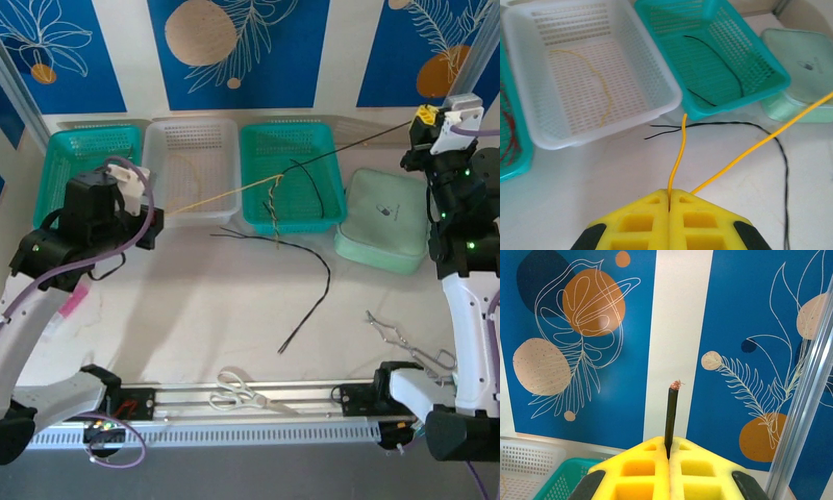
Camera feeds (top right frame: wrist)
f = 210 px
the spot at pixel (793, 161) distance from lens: 48.2 centimeters.
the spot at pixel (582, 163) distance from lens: 40.5 centimeters.
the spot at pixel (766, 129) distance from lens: 51.2 centimeters.
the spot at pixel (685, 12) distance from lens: 57.5 centimeters.
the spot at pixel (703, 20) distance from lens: 61.7 centimeters.
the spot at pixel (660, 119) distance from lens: 47.6 centimeters.
